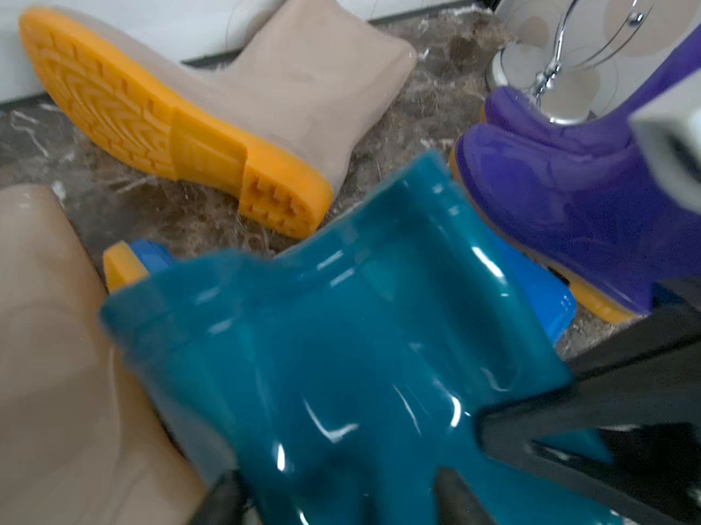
**If the image were mistakenly rotated 180 degrees, which side of centre would the purple rain boot at (584, 211) land on, left or right? Answer in JSON.**
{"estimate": "left"}

**If a detector's box slid from the purple rain boot at (584, 211) onto the beige boot at (253, 130) by mistake, did it slide left or right? Answer in JSON.**
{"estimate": "left"}

**Turn the image upside down: which of the beige boot at (253, 130) or the purple rain boot at (584, 211) would now appear higher? Answer in JSON.**
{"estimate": "the purple rain boot"}

**If your eyes travel up the frame, which of the beige boot at (253, 130) or the purple rain boot at (584, 211) is the final one they meet? Answer in JSON.**
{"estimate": "the beige boot"}

